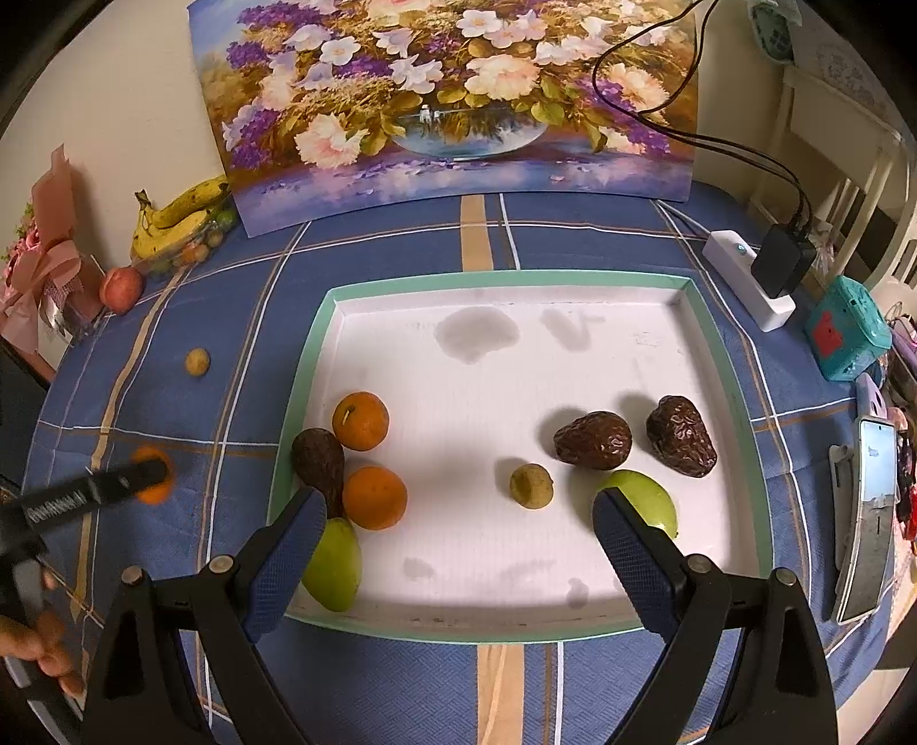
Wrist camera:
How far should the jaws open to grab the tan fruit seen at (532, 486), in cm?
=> 2.4 centimeters.
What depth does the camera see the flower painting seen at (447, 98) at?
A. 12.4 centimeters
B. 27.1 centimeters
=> B.
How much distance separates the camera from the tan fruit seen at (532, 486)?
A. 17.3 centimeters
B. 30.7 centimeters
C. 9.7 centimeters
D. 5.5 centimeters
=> A.
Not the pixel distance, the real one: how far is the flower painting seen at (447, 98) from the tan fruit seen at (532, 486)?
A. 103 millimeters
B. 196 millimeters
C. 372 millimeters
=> C.
